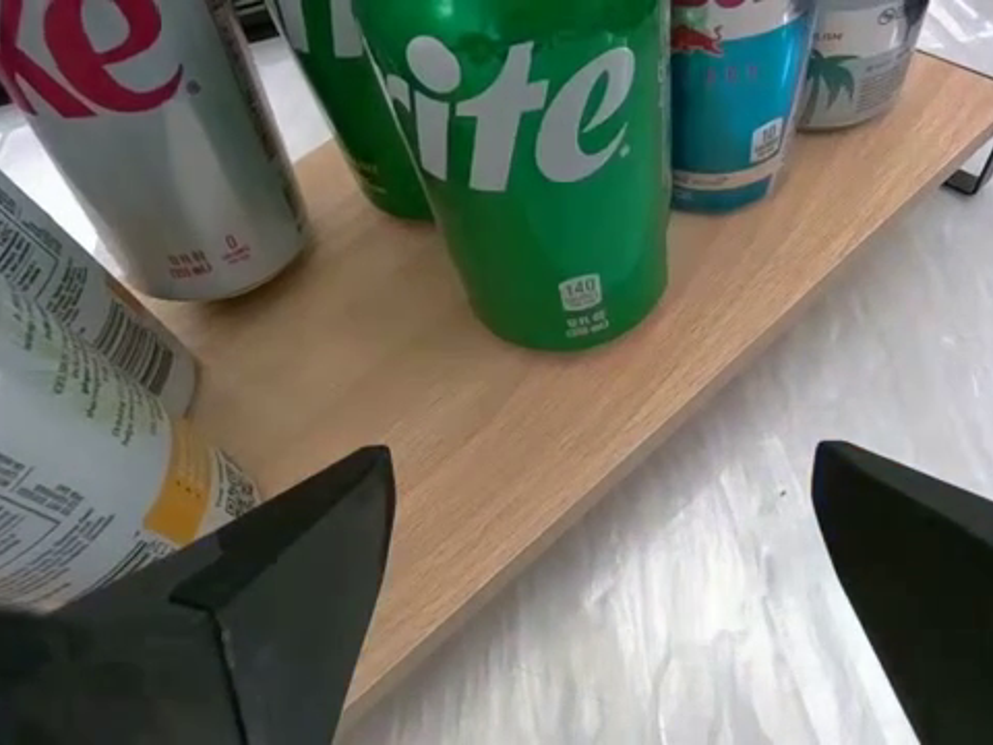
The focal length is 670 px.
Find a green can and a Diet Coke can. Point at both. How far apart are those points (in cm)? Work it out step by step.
Green can: pixel (526, 79), depth ≈ 12.3 cm
Diet Coke can: pixel (125, 73), depth ≈ 16.1 cm
Offset in the image plane ≈ 10.0 cm
Depth offset = 16.1 - 12.3 = 3.8 cm
Straight-line distance = sqrt(offset in the image plane^2 + depth offset^2) = sqrt(10.0^2 + 3.8^2) = 10.7 cm
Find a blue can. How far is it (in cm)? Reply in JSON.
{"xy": [741, 40], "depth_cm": 17.2}
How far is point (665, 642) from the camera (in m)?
0.206
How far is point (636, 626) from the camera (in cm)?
21.0
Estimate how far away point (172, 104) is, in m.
0.172
